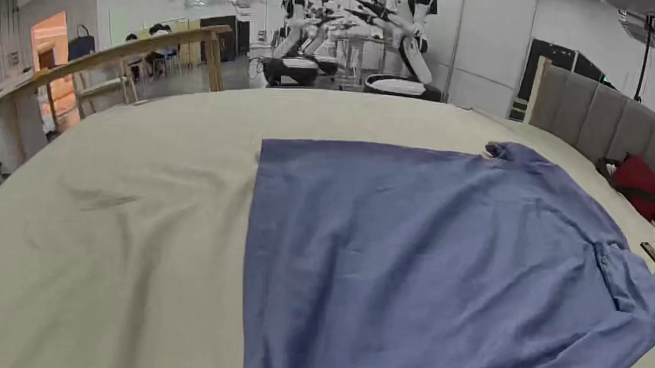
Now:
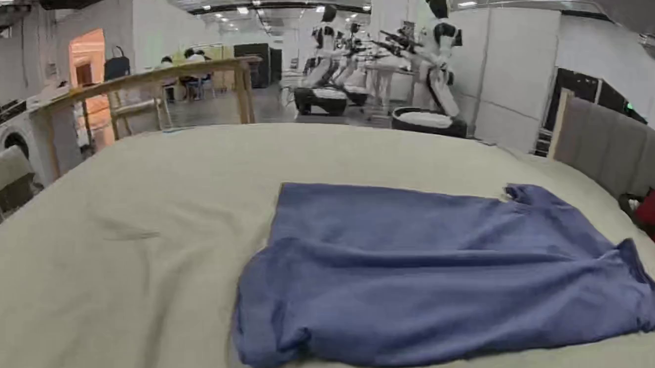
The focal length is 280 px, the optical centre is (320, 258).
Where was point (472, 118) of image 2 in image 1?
[445, 85]
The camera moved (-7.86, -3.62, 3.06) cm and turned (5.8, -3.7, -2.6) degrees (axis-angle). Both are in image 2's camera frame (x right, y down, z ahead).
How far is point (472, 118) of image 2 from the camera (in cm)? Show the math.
Same point in image 1: (445, 85)
Lens distortion: too large to triangulate
Depth by eye ≈ 286.6 cm
